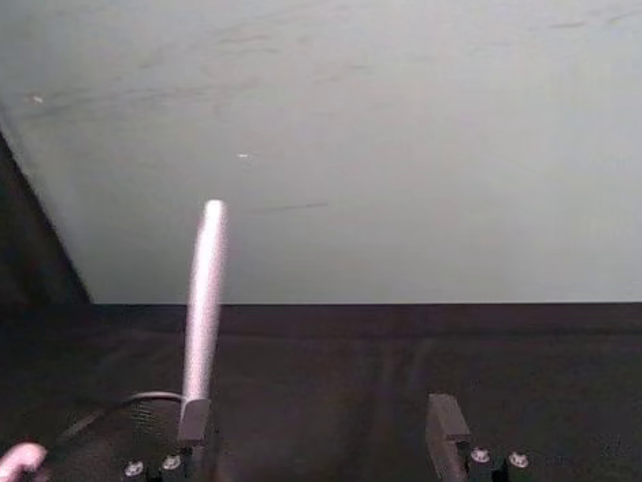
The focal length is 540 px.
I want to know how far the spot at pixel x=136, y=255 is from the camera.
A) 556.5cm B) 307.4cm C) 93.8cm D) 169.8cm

C

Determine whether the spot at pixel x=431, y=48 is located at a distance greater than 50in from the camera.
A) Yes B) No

B

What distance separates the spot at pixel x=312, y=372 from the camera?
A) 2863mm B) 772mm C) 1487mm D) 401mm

D

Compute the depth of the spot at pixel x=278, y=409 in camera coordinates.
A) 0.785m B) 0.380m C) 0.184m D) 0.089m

B

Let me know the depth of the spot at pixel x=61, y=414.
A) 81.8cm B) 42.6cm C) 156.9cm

B

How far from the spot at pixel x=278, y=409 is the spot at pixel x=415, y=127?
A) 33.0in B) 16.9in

B

